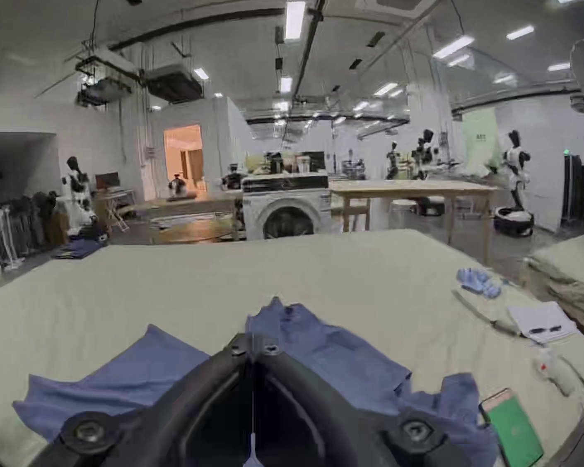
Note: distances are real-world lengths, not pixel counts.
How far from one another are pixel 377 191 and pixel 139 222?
499.2 centimetres

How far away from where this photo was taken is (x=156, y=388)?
285mm

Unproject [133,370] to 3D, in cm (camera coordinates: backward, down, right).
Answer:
(-30.7, 25.2, -27.2)

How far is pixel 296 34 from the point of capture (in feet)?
10.761

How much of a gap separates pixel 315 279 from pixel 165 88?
5905mm

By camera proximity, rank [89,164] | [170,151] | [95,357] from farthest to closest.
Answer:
1. [170,151]
2. [89,164]
3. [95,357]

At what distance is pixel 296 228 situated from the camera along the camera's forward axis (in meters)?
1.644

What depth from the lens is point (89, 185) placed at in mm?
3944

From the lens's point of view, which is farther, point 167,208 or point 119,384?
point 167,208

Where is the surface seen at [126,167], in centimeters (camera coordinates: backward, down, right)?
(-500.9, -179.4, -433.7)

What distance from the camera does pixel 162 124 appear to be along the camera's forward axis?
553.0cm

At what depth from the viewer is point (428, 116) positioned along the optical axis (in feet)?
17.502

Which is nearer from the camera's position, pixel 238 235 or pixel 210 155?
pixel 238 235

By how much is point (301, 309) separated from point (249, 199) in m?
1.146

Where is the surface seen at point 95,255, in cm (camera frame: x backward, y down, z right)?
(-91.1, 11.6, -99.1)

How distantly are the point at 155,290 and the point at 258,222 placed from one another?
99.7 cm

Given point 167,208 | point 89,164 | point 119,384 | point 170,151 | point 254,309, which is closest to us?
point 119,384

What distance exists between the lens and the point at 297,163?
189.7cm

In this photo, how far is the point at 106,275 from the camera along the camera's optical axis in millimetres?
698

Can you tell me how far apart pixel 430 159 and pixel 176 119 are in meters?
6.304

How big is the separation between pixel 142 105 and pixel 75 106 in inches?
76.41

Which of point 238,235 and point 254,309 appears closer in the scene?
point 254,309

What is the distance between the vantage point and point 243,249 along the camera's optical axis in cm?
102.2
